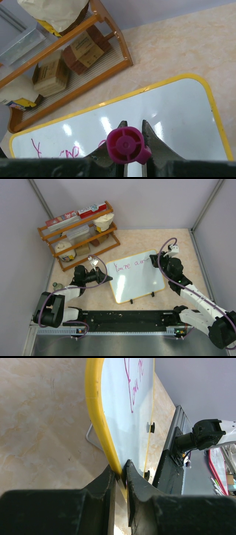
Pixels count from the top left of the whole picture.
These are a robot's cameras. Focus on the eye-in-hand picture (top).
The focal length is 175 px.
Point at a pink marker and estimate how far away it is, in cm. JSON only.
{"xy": [126, 146], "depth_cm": 7.7}
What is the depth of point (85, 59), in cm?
54.9
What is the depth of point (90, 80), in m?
0.552
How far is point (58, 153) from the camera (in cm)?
27.1
